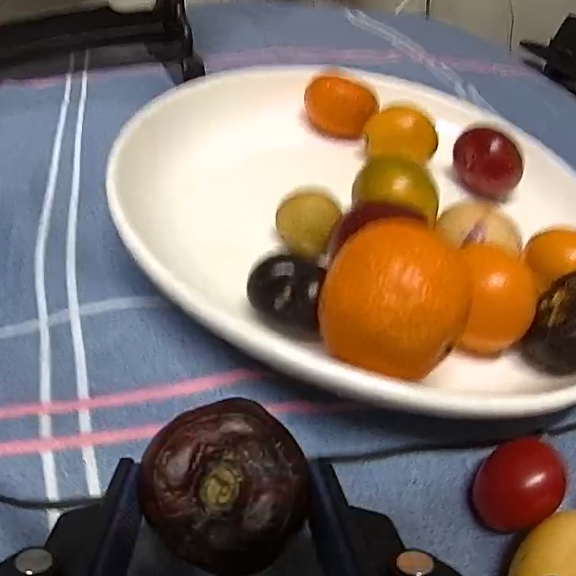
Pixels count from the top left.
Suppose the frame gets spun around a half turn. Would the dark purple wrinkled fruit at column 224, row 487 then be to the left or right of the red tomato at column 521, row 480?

right

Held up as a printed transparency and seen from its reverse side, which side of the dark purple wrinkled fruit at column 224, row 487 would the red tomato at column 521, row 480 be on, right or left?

left

